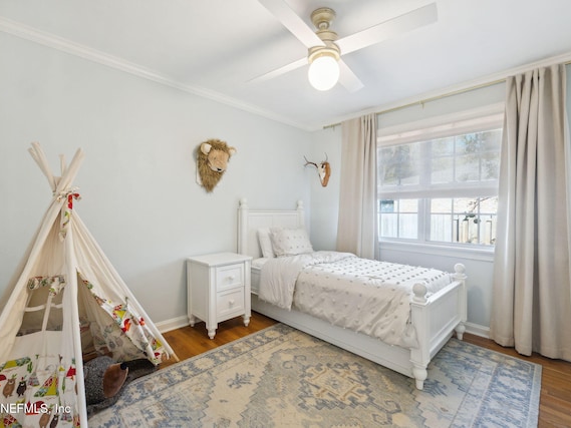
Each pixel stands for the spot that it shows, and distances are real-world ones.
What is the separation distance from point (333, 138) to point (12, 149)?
341cm

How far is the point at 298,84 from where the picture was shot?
2.81 meters

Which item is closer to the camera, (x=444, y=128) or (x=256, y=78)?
(x=256, y=78)

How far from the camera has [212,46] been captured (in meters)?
2.15

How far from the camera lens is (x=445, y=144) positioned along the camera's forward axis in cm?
301

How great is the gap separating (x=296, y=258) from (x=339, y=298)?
31.4 inches

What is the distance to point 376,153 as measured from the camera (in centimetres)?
341

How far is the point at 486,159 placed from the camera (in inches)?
108

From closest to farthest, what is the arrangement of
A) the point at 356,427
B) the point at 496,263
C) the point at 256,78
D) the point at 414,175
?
the point at 356,427
the point at 256,78
the point at 496,263
the point at 414,175

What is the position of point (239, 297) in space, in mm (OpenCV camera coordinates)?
(-474, 850, 2769)

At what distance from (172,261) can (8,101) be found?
173cm

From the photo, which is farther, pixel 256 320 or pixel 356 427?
pixel 256 320

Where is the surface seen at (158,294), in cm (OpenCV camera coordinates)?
(-125, 79, 264)

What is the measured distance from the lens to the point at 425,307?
1809 mm

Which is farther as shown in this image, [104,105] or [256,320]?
[256,320]

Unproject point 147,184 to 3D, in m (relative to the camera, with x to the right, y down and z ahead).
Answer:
(-1.31, -0.28, 2.55)

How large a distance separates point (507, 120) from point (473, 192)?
707 mm

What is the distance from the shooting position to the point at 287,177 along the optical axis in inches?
154

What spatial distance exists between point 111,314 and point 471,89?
3.69 meters

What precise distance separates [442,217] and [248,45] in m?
2.62

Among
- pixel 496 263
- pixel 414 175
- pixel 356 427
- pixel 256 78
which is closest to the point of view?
pixel 356 427

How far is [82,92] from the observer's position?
2.19 metres

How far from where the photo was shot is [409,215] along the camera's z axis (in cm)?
331
